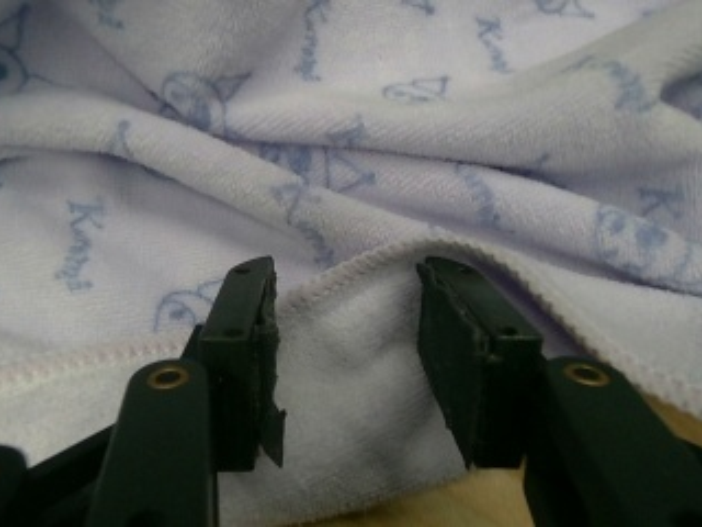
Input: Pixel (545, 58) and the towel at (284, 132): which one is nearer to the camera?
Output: the towel at (284, 132)
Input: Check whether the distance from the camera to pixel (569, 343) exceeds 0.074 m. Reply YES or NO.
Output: YES
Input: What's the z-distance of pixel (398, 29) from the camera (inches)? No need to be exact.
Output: about 6 in
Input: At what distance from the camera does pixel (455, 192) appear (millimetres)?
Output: about 114 mm
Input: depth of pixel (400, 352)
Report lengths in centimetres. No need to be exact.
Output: about 10 cm
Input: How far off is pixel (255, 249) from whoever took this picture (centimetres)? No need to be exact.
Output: about 11 cm
